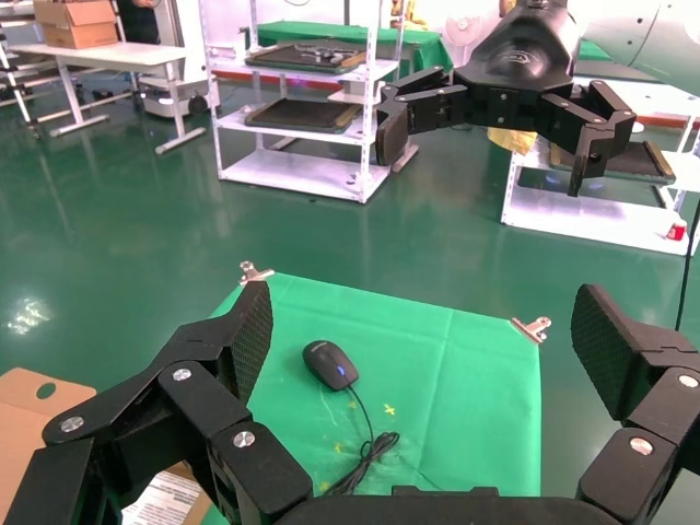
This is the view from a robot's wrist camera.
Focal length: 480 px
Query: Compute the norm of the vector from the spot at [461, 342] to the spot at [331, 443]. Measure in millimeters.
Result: About 301 millimeters.
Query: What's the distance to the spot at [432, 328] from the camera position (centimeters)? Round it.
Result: Roughly 86 centimeters.
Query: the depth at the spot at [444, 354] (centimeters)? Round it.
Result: The spot at [444, 354] sits about 80 centimeters away.
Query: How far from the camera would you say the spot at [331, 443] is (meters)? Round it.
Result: Somewhere near 0.65 meters.
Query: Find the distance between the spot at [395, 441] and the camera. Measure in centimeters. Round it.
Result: It's roughly 65 centimeters from the lens.
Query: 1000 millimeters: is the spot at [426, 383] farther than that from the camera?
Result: No.
